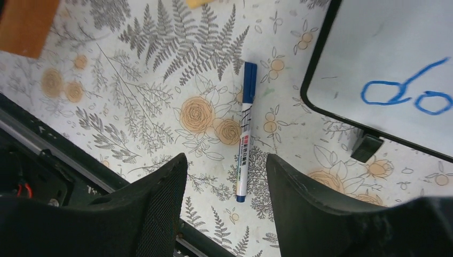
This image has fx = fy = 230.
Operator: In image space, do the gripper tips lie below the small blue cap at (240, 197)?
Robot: no
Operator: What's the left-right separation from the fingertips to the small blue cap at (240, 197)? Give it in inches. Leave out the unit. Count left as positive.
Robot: -0.5
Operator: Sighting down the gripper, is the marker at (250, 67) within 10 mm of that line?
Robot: no
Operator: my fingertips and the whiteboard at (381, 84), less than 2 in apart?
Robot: no
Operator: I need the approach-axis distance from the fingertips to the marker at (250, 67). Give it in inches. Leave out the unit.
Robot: 4.3
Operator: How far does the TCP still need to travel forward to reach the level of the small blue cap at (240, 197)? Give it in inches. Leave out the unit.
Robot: 0.6
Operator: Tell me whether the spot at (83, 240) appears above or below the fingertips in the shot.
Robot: below
